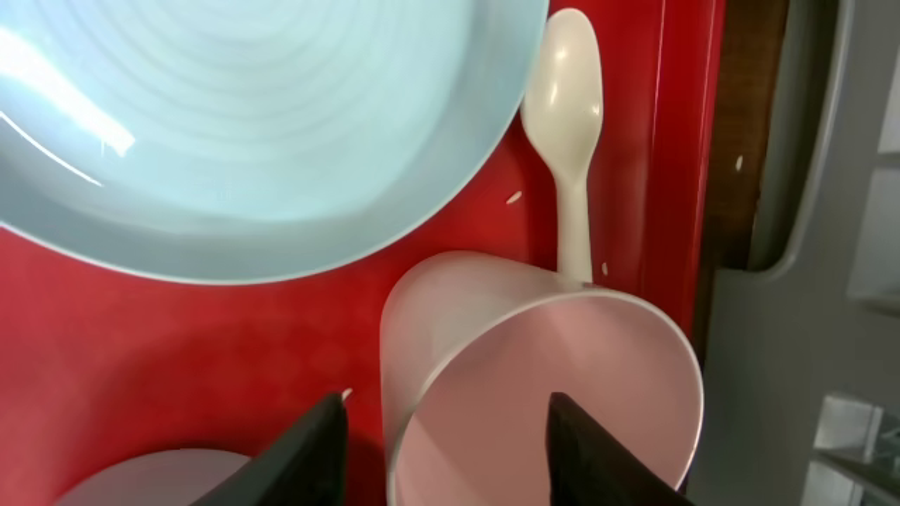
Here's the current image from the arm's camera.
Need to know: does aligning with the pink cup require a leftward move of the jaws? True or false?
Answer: False.
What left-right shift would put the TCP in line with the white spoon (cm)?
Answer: 4.0 centimeters right.
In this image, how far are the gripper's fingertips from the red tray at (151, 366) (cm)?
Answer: 11.4 centimeters.
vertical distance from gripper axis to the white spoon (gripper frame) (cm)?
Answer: 5.2 centimeters up.
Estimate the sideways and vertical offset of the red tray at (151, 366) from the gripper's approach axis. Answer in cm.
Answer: 9.9 centimeters left / 2.8 centimeters down.
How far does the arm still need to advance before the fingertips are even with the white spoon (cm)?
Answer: 9.6 centimeters.
